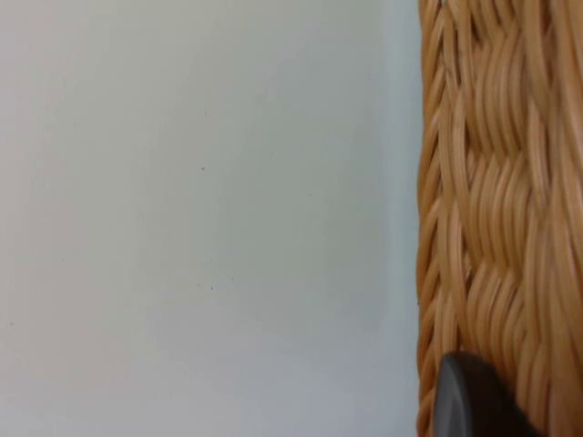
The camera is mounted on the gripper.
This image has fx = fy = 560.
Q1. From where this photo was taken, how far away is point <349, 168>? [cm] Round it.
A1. 31cm

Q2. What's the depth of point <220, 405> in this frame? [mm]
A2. 274mm

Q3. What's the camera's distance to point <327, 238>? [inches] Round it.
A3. 12in

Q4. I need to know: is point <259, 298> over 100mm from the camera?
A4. yes

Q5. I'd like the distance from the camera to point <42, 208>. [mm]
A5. 242mm

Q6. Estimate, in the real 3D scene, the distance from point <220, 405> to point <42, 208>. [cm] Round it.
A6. 12cm

